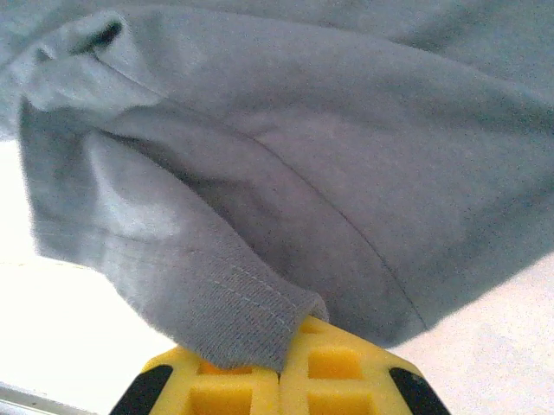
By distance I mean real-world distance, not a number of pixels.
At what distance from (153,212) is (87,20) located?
0.110 meters

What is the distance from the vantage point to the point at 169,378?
6.0cm

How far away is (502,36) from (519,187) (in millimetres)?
72

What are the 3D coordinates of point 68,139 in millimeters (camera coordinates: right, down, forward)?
(-108, -36, 177)

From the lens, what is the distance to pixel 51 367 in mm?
190

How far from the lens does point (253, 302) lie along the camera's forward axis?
0.077 metres

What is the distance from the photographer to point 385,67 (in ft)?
0.509

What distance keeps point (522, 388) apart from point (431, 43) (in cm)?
17.1

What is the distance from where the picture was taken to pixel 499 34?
160 millimetres

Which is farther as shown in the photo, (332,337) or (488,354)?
(488,354)

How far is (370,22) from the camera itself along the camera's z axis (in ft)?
0.523

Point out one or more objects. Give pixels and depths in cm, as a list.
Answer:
- thick hem [243, 321]: 7.3 cm

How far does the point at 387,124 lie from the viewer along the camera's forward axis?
0.539ft

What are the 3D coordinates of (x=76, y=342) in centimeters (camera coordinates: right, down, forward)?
(-11.1, 7.5, 18.7)

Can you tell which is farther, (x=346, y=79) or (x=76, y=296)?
(x=76, y=296)

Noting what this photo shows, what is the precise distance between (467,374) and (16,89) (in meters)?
0.268

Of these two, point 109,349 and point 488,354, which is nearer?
point 488,354

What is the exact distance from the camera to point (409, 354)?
0.550 ft
